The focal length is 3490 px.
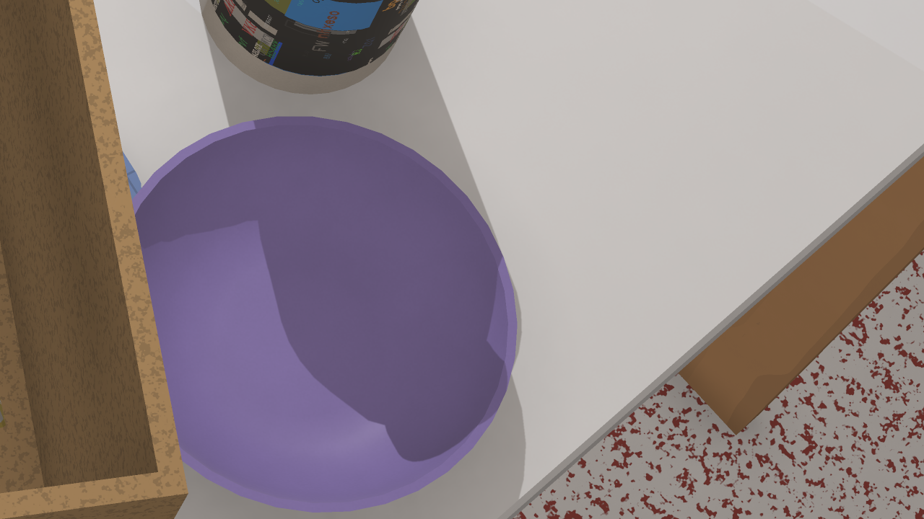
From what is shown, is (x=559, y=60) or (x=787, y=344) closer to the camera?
(x=559, y=60)

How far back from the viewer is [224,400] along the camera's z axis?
1.097 meters

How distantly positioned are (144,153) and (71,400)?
13.5cm

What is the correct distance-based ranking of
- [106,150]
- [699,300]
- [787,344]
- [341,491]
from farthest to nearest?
1. [787,344]
2. [699,300]
3. [341,491]
4. [106,150]

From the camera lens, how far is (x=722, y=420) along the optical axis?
205.7cm

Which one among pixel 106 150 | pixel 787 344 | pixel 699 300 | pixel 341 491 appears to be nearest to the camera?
pixel 106 150

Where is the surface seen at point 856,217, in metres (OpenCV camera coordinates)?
(0.204, -0.022, 1.805)

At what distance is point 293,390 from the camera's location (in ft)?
3.620

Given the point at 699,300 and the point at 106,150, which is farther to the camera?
the point at 699,300

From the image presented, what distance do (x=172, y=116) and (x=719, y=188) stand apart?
186 millimetres

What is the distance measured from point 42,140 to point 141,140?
0.384ft

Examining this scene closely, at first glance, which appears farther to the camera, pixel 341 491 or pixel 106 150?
pixel 341 491

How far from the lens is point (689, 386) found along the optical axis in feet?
6.757

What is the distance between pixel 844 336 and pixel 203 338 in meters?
1.041

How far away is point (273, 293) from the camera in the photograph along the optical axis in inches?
43.85

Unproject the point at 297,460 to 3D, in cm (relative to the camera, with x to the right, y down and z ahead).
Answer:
(-5.2, 6.3, 109.2)

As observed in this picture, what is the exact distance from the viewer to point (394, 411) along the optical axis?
1107 millimetres

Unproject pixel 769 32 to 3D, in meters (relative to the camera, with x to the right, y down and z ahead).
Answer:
(0.106, -0.078, 1.197)

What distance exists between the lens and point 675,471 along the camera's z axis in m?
2.038

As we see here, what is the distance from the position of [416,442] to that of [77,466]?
4.99 inches

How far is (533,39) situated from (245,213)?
12.5 centimetres

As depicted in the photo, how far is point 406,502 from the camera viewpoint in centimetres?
110.3

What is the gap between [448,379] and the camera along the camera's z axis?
1.109m
